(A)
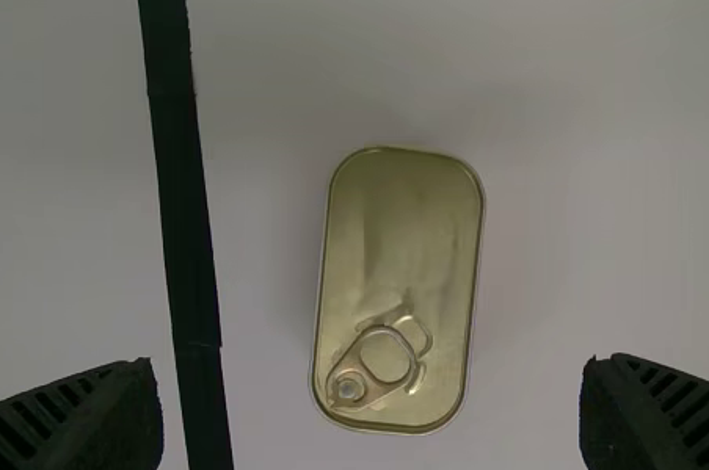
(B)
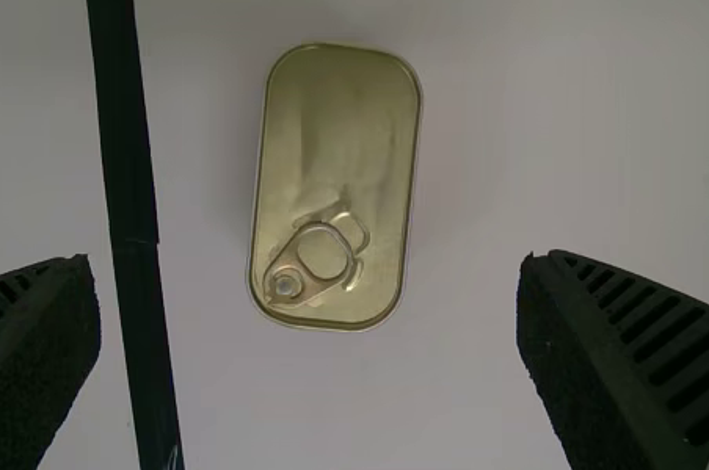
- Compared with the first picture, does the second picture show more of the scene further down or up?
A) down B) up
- A) down
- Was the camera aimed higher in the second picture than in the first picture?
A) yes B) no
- B) no
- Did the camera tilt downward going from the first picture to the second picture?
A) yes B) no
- A) yes
